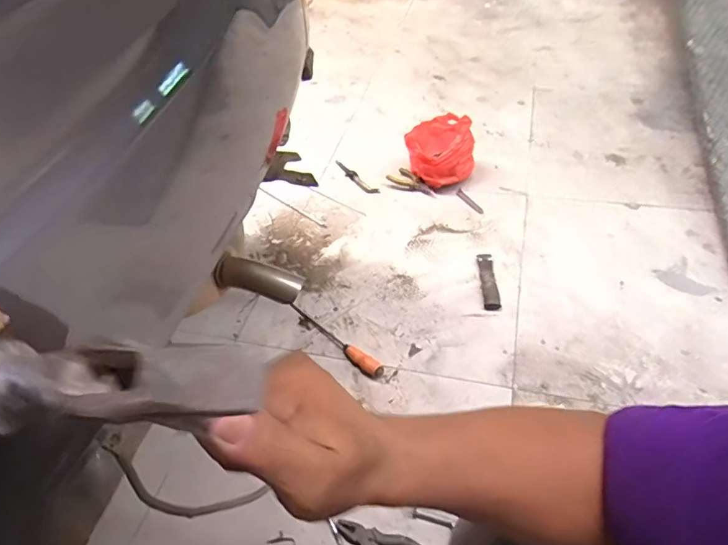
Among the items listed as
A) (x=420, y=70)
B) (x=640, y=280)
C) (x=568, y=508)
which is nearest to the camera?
(x=568, y=508)

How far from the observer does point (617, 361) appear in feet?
3.127

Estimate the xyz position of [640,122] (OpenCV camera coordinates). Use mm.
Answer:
(767, -417, 1365)

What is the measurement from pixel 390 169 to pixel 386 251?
30.8 centimetres

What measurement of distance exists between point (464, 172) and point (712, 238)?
593 millimetres

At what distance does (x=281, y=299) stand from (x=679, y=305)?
816 mm

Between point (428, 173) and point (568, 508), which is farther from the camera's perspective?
point (428, 173)

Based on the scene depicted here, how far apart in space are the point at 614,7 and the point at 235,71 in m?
1.759

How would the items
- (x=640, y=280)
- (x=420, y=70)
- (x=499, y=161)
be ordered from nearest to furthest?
(x=640, y=280)
(x=499, y=161)
(x=420, y=70)

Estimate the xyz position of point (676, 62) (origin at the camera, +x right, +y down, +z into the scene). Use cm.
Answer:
(90.3, -60.7, 142.0)

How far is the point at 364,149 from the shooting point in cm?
150.2

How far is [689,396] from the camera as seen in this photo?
892mm

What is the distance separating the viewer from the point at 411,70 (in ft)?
5.897

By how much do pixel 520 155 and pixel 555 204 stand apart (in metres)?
0.234

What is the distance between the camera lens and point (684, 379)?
0.908m

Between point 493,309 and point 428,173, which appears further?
point 428,173

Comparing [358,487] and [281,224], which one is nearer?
[358,487]

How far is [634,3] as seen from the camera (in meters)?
1.797

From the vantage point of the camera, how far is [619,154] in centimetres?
131.6

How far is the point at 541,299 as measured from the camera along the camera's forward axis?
105.4cm

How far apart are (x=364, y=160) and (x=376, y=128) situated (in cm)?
18.9

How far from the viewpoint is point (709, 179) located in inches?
48.06

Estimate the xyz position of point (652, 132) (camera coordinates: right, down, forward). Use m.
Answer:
(0.782, -0.379, 1.335)
